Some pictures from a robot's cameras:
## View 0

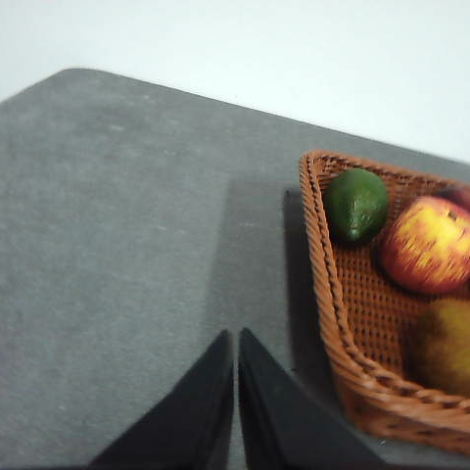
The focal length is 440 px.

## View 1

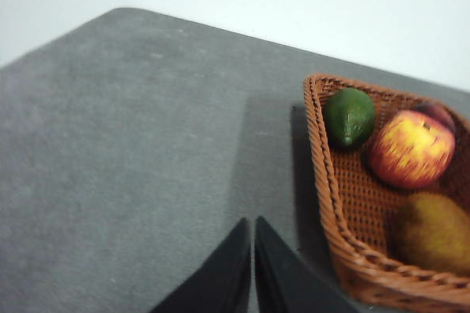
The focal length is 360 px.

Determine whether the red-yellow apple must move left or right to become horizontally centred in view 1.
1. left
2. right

1

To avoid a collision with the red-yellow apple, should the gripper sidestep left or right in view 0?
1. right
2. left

2

